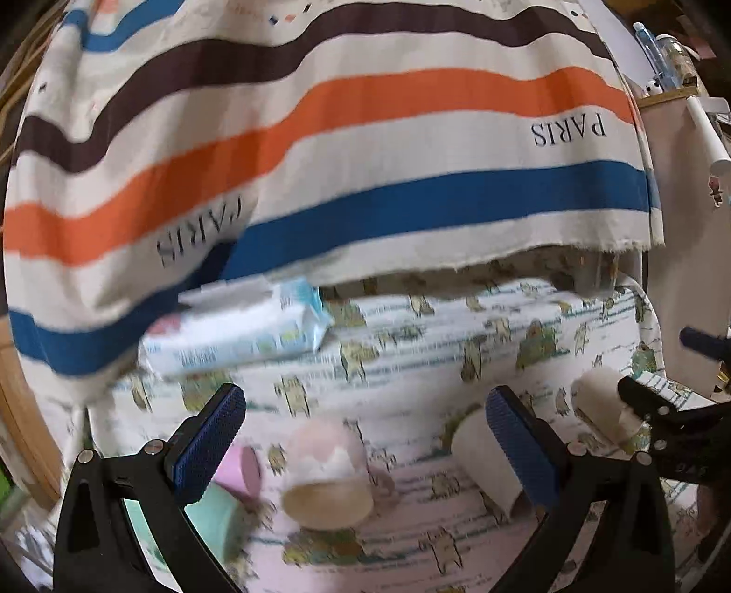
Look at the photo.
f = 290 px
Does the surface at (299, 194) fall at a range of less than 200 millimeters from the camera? no
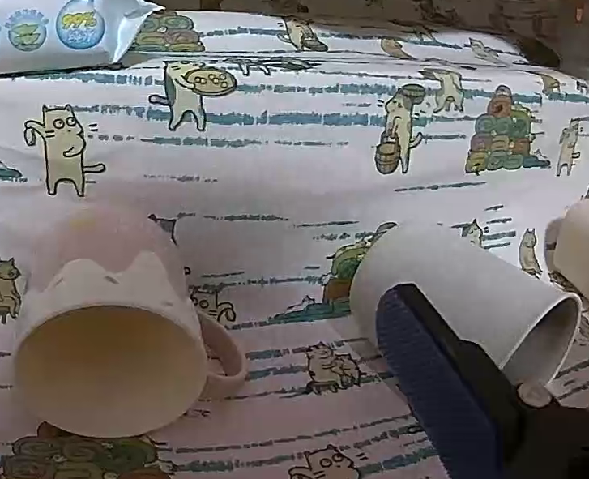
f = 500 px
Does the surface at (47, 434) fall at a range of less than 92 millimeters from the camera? no
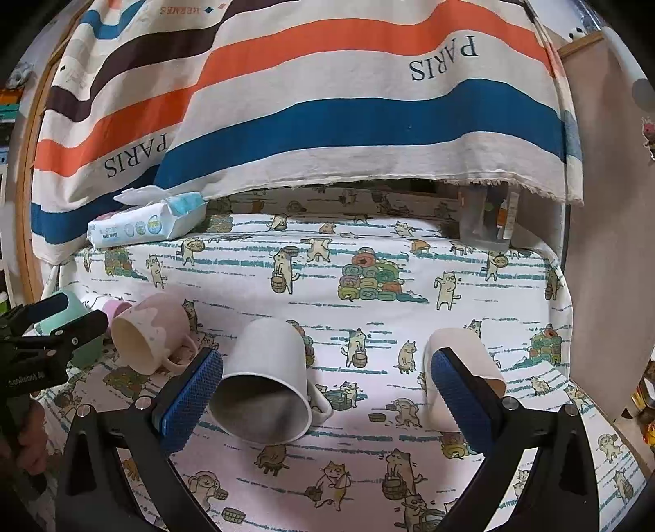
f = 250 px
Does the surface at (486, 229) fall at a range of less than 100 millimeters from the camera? no
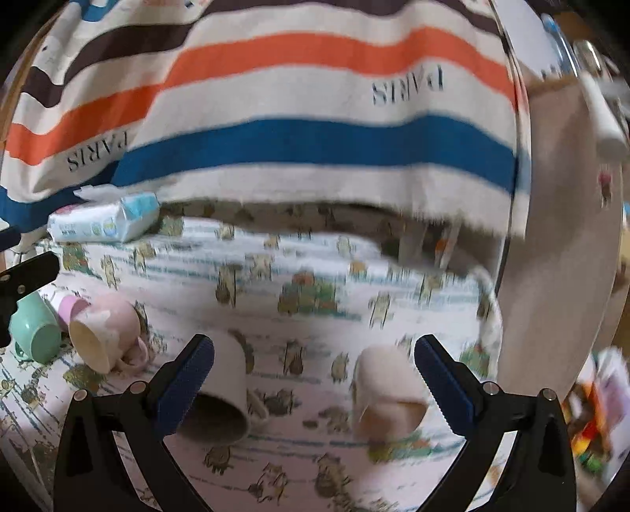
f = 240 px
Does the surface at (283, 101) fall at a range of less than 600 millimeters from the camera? yes
